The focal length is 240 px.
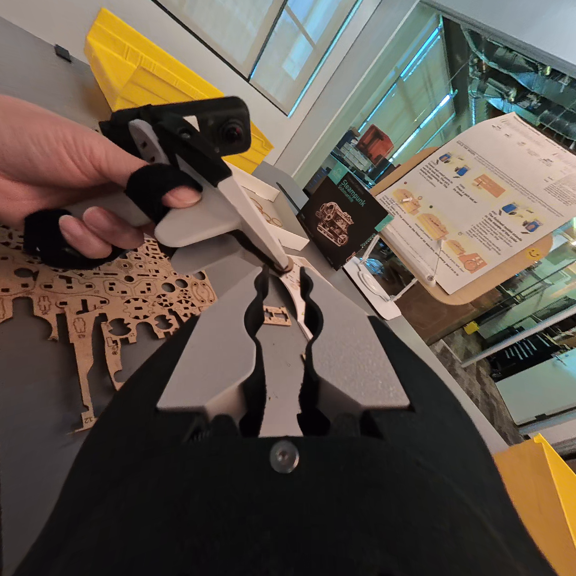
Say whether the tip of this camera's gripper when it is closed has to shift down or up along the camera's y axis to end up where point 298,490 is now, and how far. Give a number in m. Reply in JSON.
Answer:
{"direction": "down", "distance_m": 0.051}

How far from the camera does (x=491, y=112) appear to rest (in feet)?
13.213

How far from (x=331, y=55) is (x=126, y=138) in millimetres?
3802

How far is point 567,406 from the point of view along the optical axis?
2933mm

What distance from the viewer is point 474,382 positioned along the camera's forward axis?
3273 millimetres

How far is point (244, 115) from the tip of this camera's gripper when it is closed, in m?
0.160

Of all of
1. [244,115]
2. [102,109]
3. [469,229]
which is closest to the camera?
[244,115]

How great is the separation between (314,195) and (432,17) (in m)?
3.808

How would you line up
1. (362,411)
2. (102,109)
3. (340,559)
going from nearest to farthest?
(340,559) < (362,411) < (102,109)

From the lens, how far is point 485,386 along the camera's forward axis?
3451mm

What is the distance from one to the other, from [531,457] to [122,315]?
0.567m

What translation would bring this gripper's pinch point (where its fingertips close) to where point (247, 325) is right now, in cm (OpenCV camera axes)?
(-1.4, 2.8, -5.9)

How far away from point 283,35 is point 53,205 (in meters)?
3.489

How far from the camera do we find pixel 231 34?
7.511ft

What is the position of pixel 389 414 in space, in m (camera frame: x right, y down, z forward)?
(0.026, 0.032, 0.062)

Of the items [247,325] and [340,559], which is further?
[247,325]

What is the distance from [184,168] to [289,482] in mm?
176

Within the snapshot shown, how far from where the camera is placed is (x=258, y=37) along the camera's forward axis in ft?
7.922

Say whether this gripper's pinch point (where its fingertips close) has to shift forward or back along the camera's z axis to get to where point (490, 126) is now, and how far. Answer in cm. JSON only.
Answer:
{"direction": "forward", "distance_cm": 39.9}

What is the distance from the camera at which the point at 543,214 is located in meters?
0.464

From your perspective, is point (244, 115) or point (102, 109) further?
point (102, 109)

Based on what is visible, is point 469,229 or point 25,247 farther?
point 469,229

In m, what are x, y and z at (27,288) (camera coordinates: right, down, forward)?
(-0.184, 0.001, 0.171)

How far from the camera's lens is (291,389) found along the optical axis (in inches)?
10.46

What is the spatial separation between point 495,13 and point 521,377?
4468 mm

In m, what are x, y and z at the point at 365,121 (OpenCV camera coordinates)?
(1.271, -2.733, 3.977)

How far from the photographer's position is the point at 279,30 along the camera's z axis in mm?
2459
